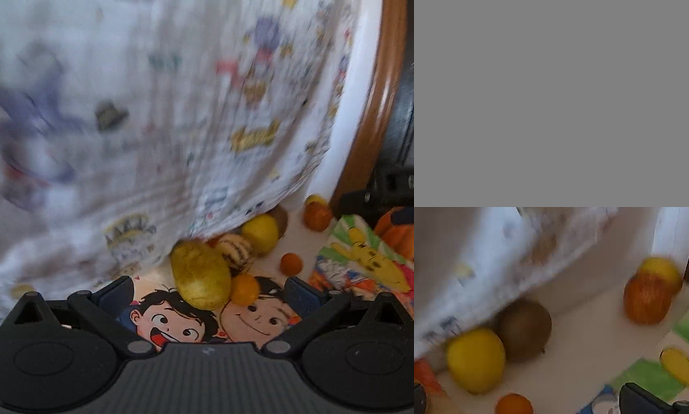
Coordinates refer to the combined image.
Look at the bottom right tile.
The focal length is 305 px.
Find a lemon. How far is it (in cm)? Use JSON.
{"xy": [476, 360], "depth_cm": 27.0}
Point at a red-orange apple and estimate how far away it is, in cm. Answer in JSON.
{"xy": [647, 299], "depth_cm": 33.7}
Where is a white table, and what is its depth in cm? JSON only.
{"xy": [584, 341], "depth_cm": 34.4}
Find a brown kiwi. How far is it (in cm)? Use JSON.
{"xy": [525, 330], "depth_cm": 29.9}
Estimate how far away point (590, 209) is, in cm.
27.4
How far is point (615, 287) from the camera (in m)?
0.413
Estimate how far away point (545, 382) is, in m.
0.300
